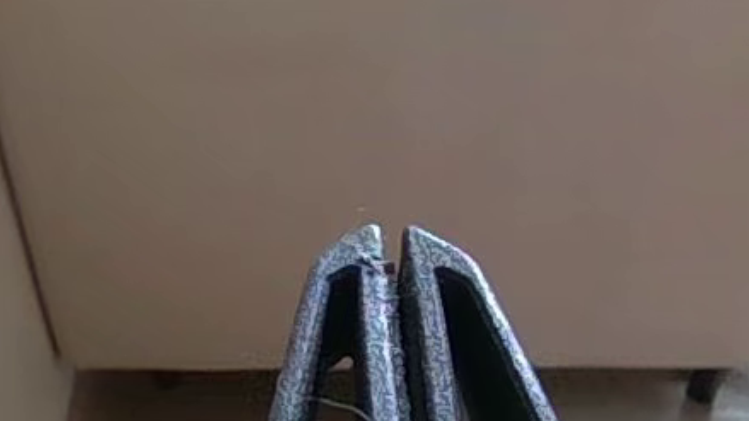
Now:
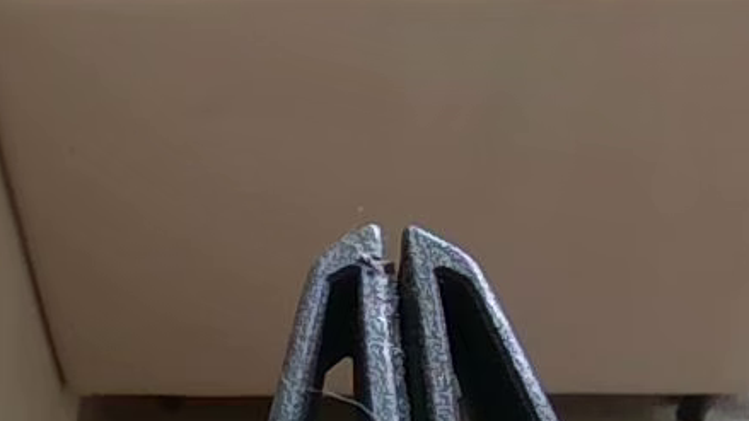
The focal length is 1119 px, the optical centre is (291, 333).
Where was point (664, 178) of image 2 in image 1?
[677, 138]
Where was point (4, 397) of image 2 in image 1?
out of view
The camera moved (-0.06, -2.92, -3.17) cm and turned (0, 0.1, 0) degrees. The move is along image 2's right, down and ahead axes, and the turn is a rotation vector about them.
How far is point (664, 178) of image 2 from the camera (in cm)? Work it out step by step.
Match in image 1: (677, 138)
Lens distortion: small
Corrected for the turn = (677, 138) rotated by (0, -0.1, 0) degrees = (675, 138)
Parallax in y = 138 - 178 = -40 px
Pixels from centre = 138 - 333 = -195 px
Depth = (focal length * move down - pixels from centre * move ahead) / parallax = (1119 * (-2.92) - (-195) * (-3.17)) / (-40) = (-3267.48 - 618.15) / (-40) = -3885.63 / (-40) = 97.1 cm
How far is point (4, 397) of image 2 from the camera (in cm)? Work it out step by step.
Match in image 1: out of view, so can't triangulate
Depth by eye: about 98.2 cm
